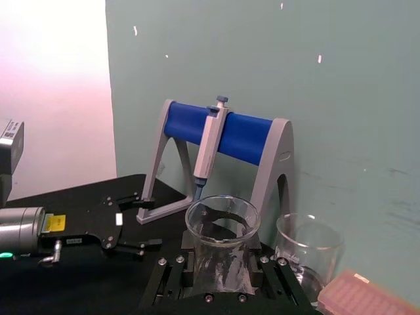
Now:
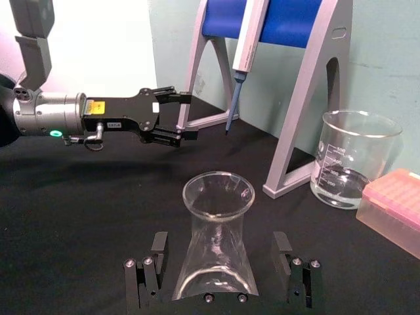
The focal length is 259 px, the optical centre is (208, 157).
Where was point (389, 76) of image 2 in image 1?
[327, 186]
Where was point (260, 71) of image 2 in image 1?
[218, 165]
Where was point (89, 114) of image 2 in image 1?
[47, 232]
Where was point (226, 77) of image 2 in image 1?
[186, 168]
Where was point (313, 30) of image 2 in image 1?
[263, 153]
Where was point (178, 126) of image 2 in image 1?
[138, 217]
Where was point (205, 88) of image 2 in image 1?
[165, 170]
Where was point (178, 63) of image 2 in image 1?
[138, 145]
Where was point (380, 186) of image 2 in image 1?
[332, 291]
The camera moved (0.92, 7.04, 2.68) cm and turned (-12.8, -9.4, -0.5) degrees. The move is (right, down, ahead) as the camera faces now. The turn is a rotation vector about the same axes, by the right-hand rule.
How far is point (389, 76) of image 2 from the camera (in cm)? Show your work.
Match in image 1: (327, 186)
Lens distortion: small
With the camera's turn undone = (327, 186) rotated by (12.8, 9.4, 0.5) degrees = (383, 129)
Disparity in y = 129 - 76 = 53 px
Pixels from centre = 129 - 157 = -28 px
Depth = (focal length * move down - pixels from centre * move ahead) / disparity = (259 * 7.04 - (-28) * 2.68) / 53 = (1823.36 - (-75.04)) / 53 = 1898.4 / 53 = 35.8 cm
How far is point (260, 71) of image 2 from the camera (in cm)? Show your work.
Match in image 1: (218, 165)
Lens distortion: small
With the camera's turn undone = (218, 165) rotated by (12.8, 9.4, 0.5) degrees = (262, 106)
Disparity in y = 106 - 71 = 35 px
Pixels from centre = 106 - 157 = -51 px
Depth = (focal length * move down - pixels from centre * move ahead) / disparity = (259 * 7.04 - (-51) * 2.68) / 35 = (1823.36 - (-136.68)) / 35 = 1960.04 / 35 = 56.0 cm
